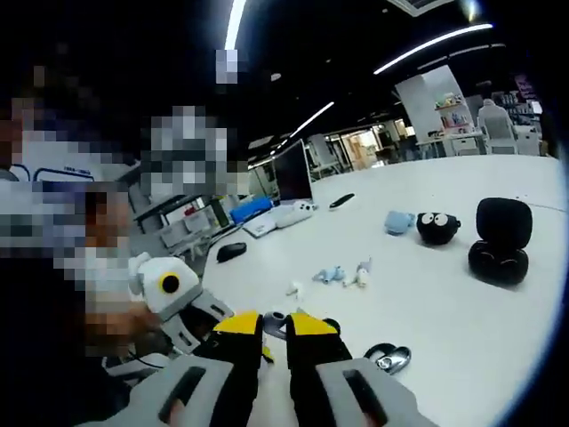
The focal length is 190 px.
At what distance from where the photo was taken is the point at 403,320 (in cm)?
13.2

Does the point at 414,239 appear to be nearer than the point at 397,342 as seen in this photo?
No

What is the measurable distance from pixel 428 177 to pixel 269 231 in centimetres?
59.1

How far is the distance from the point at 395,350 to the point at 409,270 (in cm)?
12.1

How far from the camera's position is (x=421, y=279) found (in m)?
0.163

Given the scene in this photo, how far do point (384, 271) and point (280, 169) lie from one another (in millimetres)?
756

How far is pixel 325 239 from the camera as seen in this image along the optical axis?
0.393 meters

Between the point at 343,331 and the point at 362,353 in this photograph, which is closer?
the point at 362,353

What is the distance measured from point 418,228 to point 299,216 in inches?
15.96

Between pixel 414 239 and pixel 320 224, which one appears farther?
pixel 320 224

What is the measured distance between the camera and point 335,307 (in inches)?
7.76

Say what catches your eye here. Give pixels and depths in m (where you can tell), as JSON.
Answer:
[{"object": "pale blue case", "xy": [401, 221], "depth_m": 0.270}, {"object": "glossy black case", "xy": [501, 239]}]

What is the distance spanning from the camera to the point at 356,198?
0.592 meters

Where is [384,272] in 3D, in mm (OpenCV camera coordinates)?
(139, 63, 212)

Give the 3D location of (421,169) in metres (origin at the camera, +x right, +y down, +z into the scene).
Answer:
(0.605, -0.232, 0.596)

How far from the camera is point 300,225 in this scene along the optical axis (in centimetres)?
56.6

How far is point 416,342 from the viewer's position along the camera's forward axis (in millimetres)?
102

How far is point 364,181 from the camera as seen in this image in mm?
815
